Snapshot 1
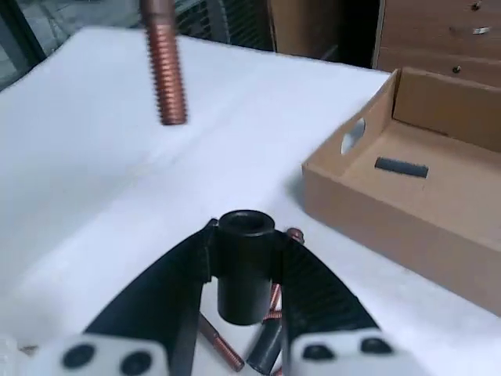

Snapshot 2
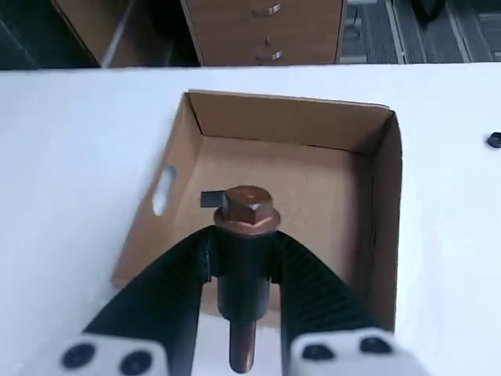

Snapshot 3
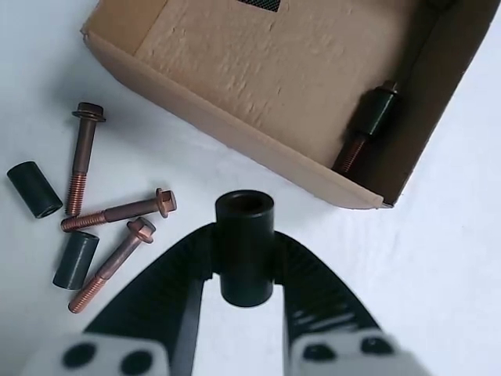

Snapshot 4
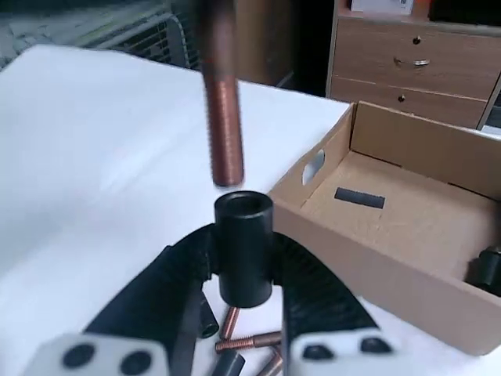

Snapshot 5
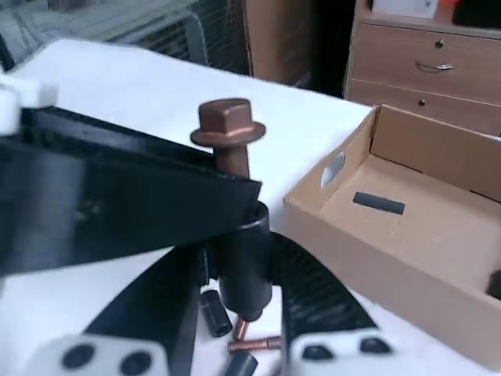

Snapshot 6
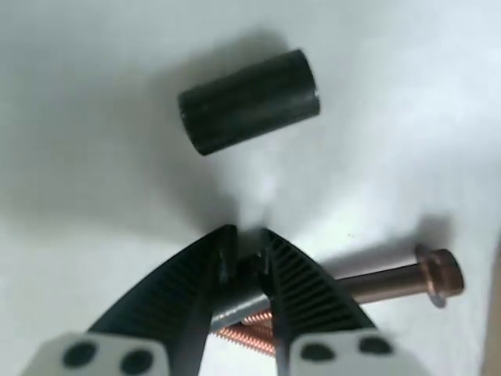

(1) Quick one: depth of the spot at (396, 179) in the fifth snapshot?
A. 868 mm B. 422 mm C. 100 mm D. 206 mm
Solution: B
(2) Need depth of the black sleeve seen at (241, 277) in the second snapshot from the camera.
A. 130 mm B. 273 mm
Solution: A
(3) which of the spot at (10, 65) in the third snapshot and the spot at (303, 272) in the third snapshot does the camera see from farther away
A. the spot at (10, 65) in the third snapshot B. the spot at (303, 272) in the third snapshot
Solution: A
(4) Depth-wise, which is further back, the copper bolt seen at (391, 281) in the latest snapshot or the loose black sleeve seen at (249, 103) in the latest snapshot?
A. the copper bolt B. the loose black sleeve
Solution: A
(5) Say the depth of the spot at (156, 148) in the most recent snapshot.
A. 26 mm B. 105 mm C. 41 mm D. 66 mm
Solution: B
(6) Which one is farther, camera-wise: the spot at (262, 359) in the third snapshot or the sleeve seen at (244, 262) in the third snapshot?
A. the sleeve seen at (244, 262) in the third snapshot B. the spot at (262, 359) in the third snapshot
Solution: B
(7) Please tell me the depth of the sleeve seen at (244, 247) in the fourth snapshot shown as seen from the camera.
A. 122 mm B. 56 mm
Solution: A
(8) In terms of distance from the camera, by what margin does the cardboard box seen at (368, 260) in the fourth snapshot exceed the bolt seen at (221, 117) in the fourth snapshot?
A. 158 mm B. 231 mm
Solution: A
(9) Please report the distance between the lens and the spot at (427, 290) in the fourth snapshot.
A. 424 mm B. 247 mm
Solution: B
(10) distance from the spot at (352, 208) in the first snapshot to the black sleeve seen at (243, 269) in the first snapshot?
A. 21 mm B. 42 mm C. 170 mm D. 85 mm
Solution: C
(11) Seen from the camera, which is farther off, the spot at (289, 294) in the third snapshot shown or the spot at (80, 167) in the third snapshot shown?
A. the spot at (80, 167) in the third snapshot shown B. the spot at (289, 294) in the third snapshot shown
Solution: A
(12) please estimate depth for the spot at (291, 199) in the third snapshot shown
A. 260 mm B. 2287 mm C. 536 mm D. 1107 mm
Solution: A
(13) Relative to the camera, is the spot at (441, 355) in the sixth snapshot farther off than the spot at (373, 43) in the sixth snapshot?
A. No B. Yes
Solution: B
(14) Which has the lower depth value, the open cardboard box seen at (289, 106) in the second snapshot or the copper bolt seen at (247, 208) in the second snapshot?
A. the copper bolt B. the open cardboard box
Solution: A
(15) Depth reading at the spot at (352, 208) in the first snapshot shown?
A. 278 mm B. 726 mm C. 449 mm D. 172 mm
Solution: A
